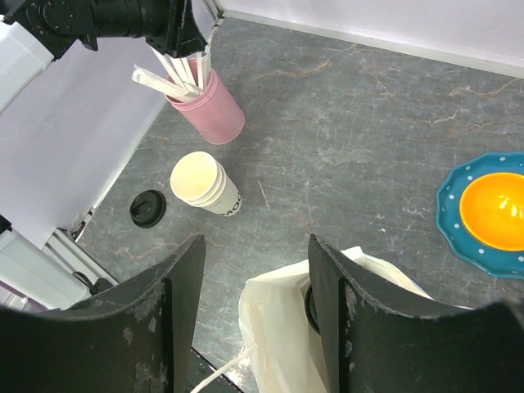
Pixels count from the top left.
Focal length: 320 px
A gripper closing on the black lid located at (x=148, y=206) needs an opening of about 0.09m.
The camera sees the black lid located at (x=148, y=206) at a depth of 0.71m.
